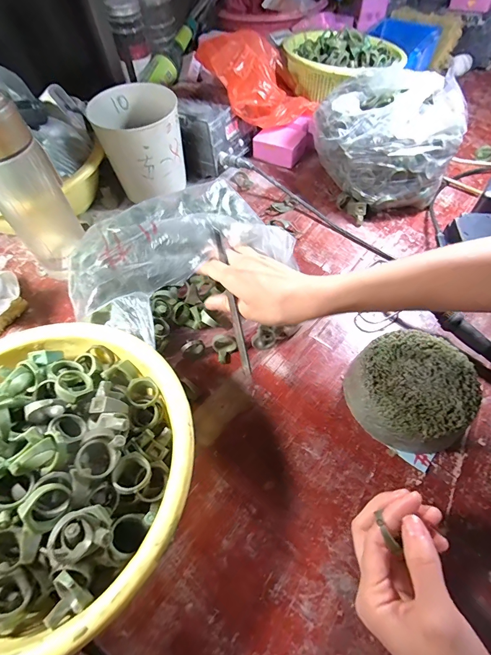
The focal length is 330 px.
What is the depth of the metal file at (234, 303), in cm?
33.3
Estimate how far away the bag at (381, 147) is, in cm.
46.6
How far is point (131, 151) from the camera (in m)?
0.427
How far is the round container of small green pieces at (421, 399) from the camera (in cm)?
31.2
